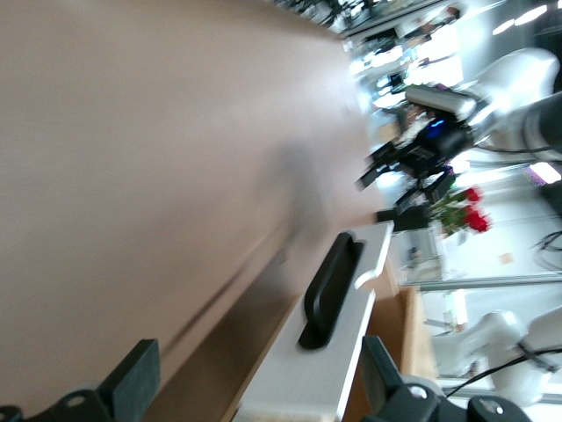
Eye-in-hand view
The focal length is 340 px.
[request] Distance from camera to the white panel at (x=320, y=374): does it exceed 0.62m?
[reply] no
